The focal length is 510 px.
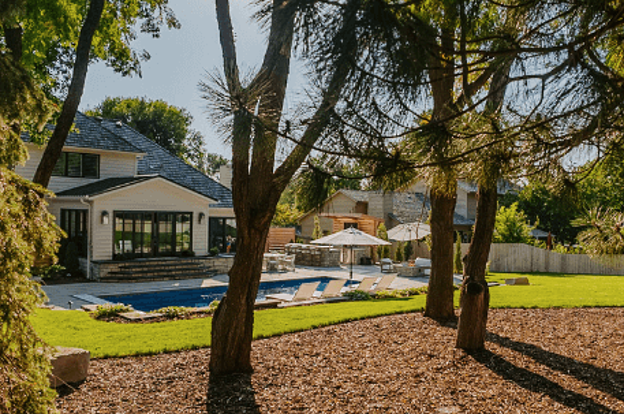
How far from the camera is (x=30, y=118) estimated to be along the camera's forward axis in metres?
3.84

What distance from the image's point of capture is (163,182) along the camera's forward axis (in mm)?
22027

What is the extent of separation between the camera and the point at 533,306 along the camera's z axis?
11048mm

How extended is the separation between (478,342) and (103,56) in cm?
932

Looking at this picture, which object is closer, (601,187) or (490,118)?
(490,118)

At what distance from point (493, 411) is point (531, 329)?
420 cm

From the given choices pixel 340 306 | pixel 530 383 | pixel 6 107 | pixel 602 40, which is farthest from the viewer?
pixel 340 306

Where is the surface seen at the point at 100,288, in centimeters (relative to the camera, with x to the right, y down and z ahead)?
(-640, 265, 1776)

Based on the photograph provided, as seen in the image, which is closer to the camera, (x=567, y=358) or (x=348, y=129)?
(x=348, y=129)

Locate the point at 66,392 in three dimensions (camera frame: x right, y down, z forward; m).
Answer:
(-2.59, 2.06, 6.19)

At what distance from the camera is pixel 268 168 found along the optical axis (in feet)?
19.9

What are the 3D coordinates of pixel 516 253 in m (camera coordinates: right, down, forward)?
(10.07, 2.28, 23.21)

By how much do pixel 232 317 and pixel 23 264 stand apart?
3.14 m

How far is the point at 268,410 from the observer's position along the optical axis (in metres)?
5.32

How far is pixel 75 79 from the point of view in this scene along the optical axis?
27.1ft

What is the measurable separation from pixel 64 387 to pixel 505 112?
5.64 m

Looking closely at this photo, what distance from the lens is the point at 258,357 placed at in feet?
24.0

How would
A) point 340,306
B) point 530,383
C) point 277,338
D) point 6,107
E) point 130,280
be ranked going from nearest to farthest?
1. point 6,107
2. point 530,383
3. point 277,338
4. point 340,306
5. point 130,280

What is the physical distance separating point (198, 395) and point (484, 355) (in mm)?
3734

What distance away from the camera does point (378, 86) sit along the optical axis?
8.61ft

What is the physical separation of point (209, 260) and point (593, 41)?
824 inches

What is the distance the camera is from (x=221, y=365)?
6.47 metres

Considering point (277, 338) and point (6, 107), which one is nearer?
point (6, 107)
